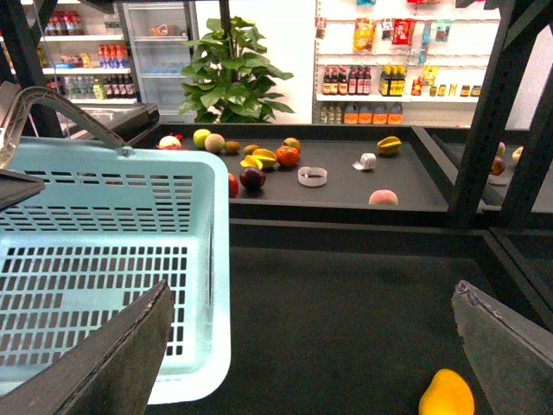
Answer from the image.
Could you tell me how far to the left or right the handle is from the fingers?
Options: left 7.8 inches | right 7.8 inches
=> left 7.8 inches
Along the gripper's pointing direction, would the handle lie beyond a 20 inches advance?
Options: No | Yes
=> No
